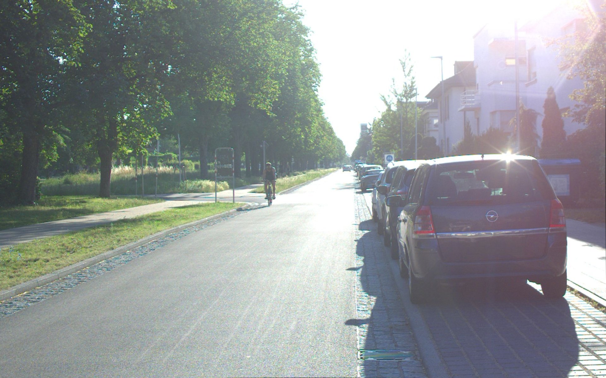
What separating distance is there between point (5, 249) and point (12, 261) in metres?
1.87

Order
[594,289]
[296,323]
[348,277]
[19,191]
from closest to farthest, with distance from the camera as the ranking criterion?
[296,323] → [594,289] → [348,277] → [19,191]

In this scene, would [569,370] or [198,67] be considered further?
[198,67]

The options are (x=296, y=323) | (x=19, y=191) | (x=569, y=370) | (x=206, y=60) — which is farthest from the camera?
(x=206, y=60)

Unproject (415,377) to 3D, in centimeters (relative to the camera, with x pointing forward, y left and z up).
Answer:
(830, -88, -147)

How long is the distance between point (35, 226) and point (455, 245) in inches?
644

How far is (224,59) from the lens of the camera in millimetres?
41788

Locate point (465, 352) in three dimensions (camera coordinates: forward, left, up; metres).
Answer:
(9.12, -1.38, -1.40)

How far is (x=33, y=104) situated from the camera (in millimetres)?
34677

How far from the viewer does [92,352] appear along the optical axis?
9.30 meters

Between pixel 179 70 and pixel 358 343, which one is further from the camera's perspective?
pixel 179 70

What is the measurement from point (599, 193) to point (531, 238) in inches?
834

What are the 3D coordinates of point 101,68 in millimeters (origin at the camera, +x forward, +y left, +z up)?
(40259, 7421, 4323)

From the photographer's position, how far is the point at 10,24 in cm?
3053

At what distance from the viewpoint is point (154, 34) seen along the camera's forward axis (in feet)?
119

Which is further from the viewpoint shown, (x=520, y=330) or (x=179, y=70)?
(x=179, y=70)

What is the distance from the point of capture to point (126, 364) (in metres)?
8.64

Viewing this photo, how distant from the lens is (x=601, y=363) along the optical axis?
8370 mm

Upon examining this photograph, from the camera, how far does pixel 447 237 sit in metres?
11.3

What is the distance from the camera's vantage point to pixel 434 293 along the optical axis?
38.8 feet

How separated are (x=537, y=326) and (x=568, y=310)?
1.18 metres

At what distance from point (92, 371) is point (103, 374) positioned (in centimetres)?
20

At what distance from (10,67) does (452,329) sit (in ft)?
77.9
